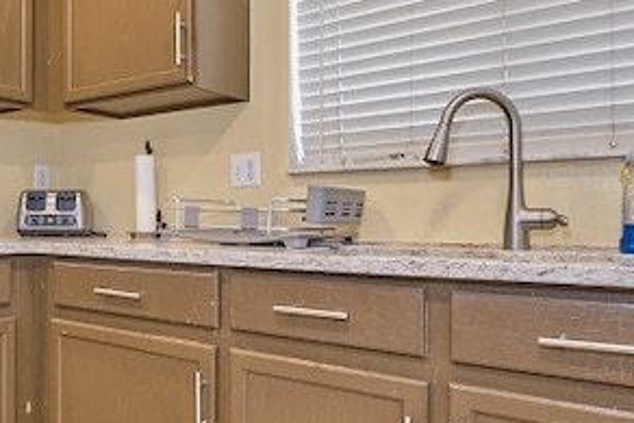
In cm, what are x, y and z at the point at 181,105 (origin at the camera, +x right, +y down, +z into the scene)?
(-48, -37, 225)

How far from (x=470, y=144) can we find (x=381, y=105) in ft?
0.93

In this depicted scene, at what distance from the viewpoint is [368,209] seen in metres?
2.00

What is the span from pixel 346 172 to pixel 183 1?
2.31 feet

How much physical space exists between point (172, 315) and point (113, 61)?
946mm

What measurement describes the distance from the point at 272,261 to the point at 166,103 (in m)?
1.01

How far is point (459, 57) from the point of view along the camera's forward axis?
1897mm

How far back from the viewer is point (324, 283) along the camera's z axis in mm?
1383

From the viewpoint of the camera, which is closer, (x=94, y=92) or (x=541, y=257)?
(x=541, y=257)

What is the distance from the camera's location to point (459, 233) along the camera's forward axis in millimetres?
1868

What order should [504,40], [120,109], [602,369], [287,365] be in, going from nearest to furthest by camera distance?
[602,369] → [287,365] → [504,40] → [120,109]

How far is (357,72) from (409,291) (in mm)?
926

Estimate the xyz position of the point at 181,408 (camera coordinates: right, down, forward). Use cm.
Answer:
(-33, 48, 156)

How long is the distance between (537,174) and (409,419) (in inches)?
30.6

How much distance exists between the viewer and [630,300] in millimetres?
1145

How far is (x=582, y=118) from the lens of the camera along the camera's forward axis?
1755mm

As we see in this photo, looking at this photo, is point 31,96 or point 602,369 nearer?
point 602,369

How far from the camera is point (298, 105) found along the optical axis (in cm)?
211

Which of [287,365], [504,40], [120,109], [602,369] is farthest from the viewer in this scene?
[120,109]

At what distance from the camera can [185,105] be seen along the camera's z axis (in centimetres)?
224

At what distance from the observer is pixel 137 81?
2.01 metres

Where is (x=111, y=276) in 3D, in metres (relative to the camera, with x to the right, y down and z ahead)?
(-0.54, 0.17, 1.66)

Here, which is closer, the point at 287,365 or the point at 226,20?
the point at 287,365
